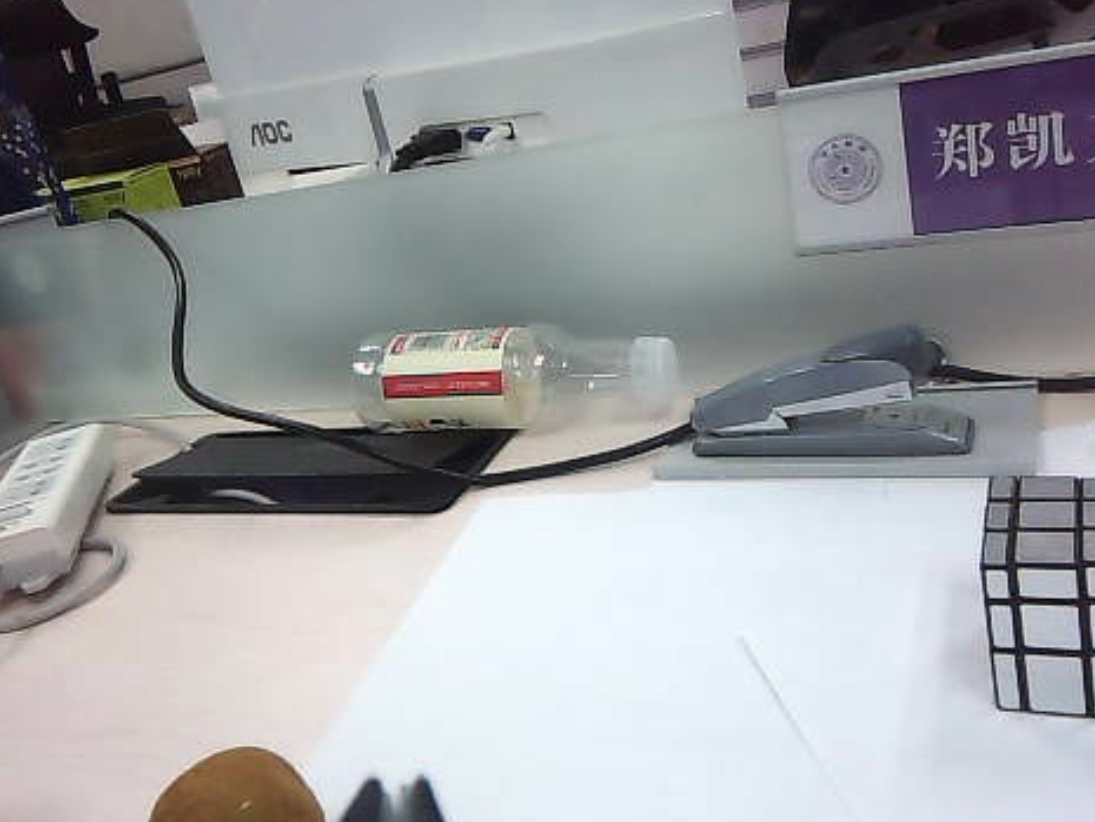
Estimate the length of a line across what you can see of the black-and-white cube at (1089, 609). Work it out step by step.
True size ~ 7.7 cm
Opposite edges: (1089, 479), (1089, 717)
Size in the image = 717 - 479 = 238 px
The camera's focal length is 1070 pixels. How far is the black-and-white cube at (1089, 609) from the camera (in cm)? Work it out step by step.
Depth = focal length * true size / size in the image = 1070 * 7.7 / 238 = 34.6 cm
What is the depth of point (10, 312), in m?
0.888
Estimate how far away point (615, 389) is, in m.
0.644
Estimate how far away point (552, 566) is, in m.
0.514
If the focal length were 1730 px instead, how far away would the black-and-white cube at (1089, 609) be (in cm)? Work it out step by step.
Depth = focal length * true size / size in the image = 1730 * 7.7 / 238 = 56.0 cm
